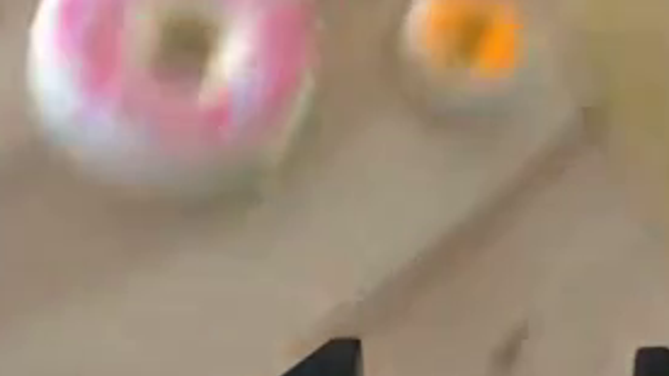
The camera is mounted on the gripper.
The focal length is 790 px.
What distance is the point at x=105, y=37 from the camera at? Roughly is fine.
31 cm
Say the depth of the point at x=333, y=139. Roughly is fine.
33 cm
What's the distance to the point at x=393, y=110 from the camera position? Roughly is fine.
35 cm
What's the depth to the point at x=161, y=149? Roughly is fine.
30 cm
The point at x=248, y=95: more than 65 cm from the lens or not? Write 1 for yes and 0 for no.
0
For the log: distance between the point at x=161, y=149 and the point at x=105, y=37? Roughly is fine.
5 cm
The point at x=313, y=285 is how far from the camera? Roughly is fine.
30 cm
Is distance camera to the point at x=549, y=302 smaller than 72 cm? Write 1 for yes and 0 for no.
1
